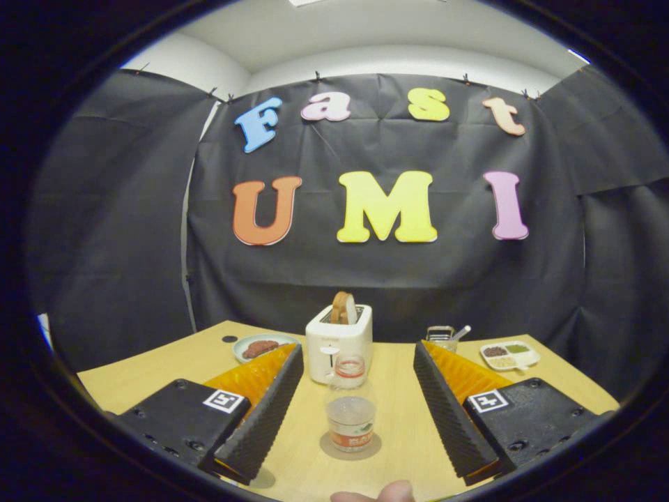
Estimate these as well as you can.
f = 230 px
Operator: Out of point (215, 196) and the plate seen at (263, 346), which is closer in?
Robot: the plate seen at (263, 346)
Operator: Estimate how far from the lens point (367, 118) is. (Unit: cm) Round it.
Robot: roughly 83 centimetres
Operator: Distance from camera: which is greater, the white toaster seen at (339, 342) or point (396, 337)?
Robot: point (396, 337)
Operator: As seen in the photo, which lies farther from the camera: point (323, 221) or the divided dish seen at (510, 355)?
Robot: point (323, 221)
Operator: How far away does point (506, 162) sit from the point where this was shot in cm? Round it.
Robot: roughly 64 centimetres
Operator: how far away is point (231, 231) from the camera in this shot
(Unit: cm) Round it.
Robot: roughly 93 centimetres
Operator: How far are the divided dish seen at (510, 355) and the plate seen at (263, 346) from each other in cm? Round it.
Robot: roughly 68 centimetres
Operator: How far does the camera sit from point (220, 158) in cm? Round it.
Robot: roughly 100 centimetres
